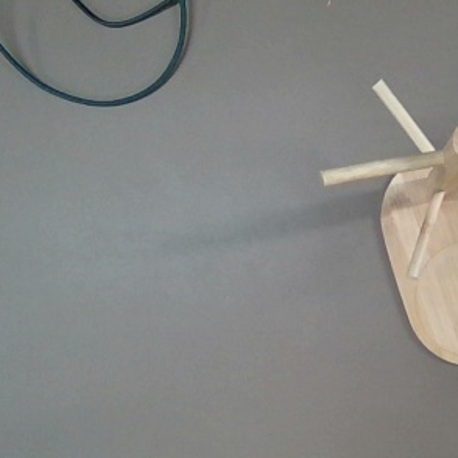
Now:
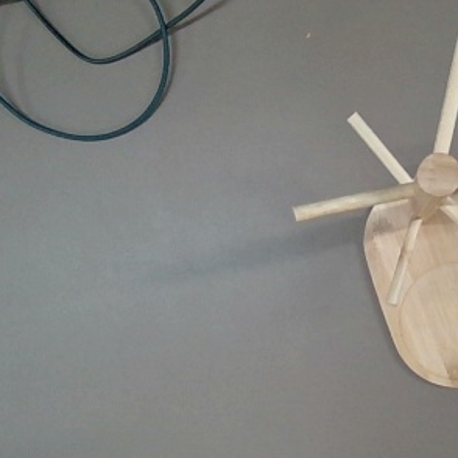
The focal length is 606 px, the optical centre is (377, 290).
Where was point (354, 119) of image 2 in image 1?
[379, 86]
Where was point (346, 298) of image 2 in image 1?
[361, 273]
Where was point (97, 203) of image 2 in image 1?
[110, 170]
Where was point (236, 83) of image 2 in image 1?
[254, 50]
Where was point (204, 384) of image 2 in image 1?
[216, 356]
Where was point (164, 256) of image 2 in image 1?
[177, 226]
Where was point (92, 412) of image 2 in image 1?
[101, 382]
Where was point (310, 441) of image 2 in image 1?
[321, 417]
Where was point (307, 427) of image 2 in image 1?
[319, 402]
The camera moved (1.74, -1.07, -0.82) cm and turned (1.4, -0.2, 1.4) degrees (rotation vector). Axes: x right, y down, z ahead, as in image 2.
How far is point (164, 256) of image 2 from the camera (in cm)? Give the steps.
In image 1: (177, 226)
Lens distortion: small
Corrected for the turn = (177, 226) rotated by (-1.4, 0.2, -1.4) degrees = (178, 246)
Parallax in x = 178 − 164 = 14 px
Pixels from centre = 178 − 377 = -199 px
Depth = (focal length × move right − pixels from centre × move ahead) / parallax = (606 × 1.74 − (-199) × (-0.82)) / 14 = (1054.44 − 163.18) / 14 = 891.26 / 14 = 63.7 cm
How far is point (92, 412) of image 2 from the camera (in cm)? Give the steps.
In image 1: (101, 382)
Lens distortion: small
Corrected for the turn = (101, 382) rotated by (-1.4, 0.2, -1.4) degrees = (105, 404)
Parallax in x = 105 − 92 = 13 px
Pixels from centre = 105 − 377 = -272 px
Depth = (focal length × move right − pixels from centre × move ahead) / parallax = (606 × 1.74 − (-272) × (-0.82)) / 13 = (1054.44 − 223.04) / 13 = 831.4 / 13 = 64.0 cm
